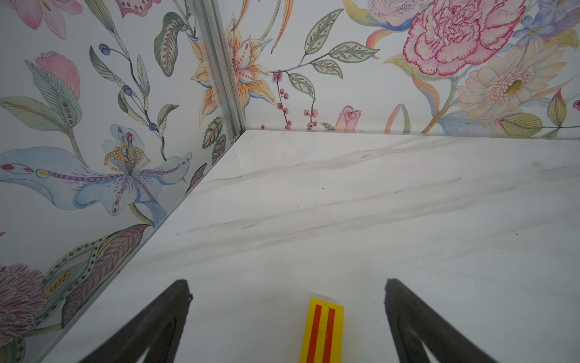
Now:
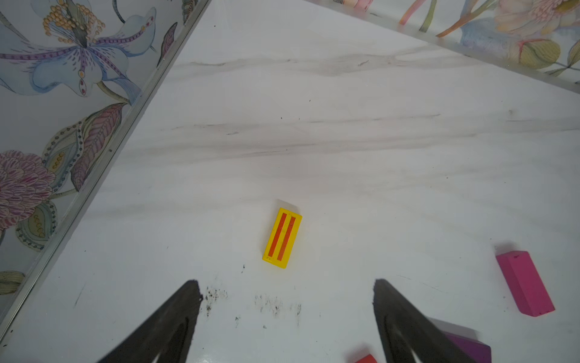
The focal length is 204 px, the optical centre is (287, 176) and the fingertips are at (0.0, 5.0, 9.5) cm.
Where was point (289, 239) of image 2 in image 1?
[333, 342]
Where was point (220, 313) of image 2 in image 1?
out of view
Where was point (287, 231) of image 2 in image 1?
[327, 333]
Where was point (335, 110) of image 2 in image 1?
[351, 191]
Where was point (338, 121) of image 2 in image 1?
[356, 199]
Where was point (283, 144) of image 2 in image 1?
[303, 228]
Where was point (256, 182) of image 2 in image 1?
[276, 273]
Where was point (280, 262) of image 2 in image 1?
out of view
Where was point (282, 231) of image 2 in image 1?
[320, 333]
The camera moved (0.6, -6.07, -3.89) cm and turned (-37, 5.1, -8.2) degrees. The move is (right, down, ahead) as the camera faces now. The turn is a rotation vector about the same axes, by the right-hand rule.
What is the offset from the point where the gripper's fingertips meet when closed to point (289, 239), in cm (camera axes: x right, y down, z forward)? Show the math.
Same point in image 1: (333, 342)
Lens distortion: small
With the camera's turn undone = (333, 342) rotated by (37, -5.1, 8.2) degrees = (295, 186)
Parallax in y = 186 - 239 = -53 px
Pixels from centre = 186 - 176 = 10 px
Depth = (focal length * move down - pixels from centre * move ahead) / parallax = (204 * (-6.07) - 10 * (-3.89)) / (-53) = (-1238.28 - (-38.9)) / (-53) = -1199.38 / (-53) = 22.6 cm
Right of the camera ~ 0.3 cm
Down from the camera ~ 6.5 cm
From the fingertips = (right, down, depth) - fingertips = (0.3, 6.5, 22.6) - (0.0, 5.0, 9.5) = (0.3, 1.5, 13.1) cm
Between the fingers? no
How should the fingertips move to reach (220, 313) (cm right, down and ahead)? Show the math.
Same point in image 1: out of view, so can't triangulate
Depth by eye ~ 21.9 cm
Right of the camera ~ -7.2 cm
Down from the camera ~ 13.8 cm
From the fingertips = (right, down, depth) - fingertips = (-7.2, 13.8, 21.9) - (0.0, 5.0, 9.5) = (-7.2, 8.8, 12.4) cm
Between the fingers? no
